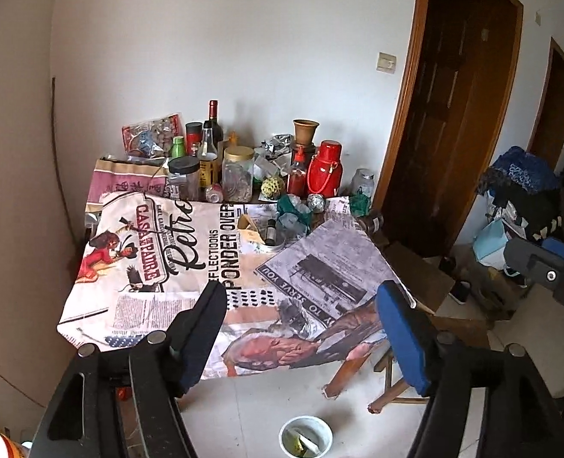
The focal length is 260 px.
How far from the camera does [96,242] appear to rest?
54.3cm

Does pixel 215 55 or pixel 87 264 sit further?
pixel 215 55

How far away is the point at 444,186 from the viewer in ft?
5.300

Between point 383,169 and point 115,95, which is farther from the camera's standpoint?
point 383,169

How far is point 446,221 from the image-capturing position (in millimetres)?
1652

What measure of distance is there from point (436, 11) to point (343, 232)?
1.858 metres

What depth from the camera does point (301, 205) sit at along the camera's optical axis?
69.5 cm

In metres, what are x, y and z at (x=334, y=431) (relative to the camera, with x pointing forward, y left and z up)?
(0.808, -0.189, -0.812)

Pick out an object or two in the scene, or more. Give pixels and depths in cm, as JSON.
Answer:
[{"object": "white bin", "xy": [306, 438], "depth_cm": 71.3}, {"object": "table", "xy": [139, 301], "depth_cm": 45.5}]

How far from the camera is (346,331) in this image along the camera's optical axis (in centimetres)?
48.4

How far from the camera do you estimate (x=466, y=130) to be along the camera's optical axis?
1.324 metres

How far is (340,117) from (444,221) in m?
1.243

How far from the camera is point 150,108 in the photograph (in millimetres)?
816

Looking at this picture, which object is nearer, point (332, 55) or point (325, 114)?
point (332, 55)

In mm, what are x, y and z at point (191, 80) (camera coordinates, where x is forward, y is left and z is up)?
(791, 333, 521)

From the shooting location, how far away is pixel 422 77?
151.3 centimetres

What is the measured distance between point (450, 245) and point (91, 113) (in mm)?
2244

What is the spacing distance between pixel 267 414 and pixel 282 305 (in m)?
0.709
